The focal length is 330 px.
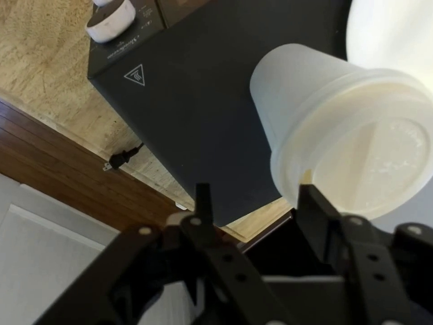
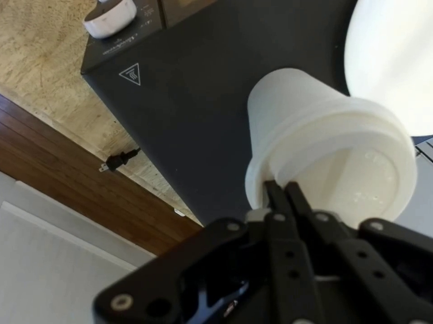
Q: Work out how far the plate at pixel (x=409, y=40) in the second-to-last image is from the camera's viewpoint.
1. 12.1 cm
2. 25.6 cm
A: 2. 25.6 cm
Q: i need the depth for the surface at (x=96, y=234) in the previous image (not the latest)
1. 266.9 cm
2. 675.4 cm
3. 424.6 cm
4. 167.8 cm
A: 4. 167.8 cm
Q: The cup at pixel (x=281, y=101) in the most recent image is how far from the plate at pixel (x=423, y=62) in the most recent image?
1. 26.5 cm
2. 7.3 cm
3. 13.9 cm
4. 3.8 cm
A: 3. 13.9 cm
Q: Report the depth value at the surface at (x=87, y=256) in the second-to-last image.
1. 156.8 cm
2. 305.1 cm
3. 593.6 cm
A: 1. 156.8 cm
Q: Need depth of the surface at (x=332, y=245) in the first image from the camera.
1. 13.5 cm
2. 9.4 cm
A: 1. 13.5 cm
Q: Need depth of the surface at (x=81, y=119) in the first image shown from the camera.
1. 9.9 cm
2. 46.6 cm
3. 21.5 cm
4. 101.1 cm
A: 2. 46.6 cm
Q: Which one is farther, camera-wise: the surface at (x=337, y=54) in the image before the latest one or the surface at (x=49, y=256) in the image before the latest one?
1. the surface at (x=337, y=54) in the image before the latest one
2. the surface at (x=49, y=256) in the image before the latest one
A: 2. the surface at (x=49, y=256) in the image before the latest one
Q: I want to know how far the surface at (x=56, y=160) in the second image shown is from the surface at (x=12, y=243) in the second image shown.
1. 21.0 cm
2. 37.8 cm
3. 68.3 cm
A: 2. 37.8 cm
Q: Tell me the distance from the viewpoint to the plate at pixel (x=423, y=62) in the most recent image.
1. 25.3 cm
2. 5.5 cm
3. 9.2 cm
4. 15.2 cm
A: 1. 25.3 cm
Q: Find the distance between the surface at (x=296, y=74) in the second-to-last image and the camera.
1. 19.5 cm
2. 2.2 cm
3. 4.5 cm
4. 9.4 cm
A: 1. 19.5 cm
